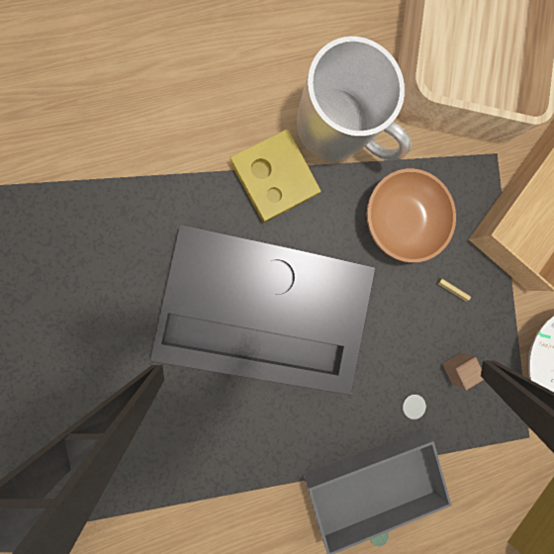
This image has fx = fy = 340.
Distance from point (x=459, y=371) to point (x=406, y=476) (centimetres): 11.8
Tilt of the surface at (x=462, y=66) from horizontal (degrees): 0
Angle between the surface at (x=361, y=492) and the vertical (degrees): 90
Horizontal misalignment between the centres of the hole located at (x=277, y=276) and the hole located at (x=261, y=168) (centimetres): 10.1
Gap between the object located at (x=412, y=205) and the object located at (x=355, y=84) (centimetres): 1.0
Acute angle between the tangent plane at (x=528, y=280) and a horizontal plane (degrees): 90
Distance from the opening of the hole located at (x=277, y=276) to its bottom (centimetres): 0.7
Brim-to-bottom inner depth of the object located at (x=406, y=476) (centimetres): 2.1
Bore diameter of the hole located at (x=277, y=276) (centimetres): 3.2
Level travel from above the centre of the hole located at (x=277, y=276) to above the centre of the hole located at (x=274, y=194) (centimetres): 7.7
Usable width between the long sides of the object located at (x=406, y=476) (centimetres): 5.9
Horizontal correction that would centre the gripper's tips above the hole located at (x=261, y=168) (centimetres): 13.1
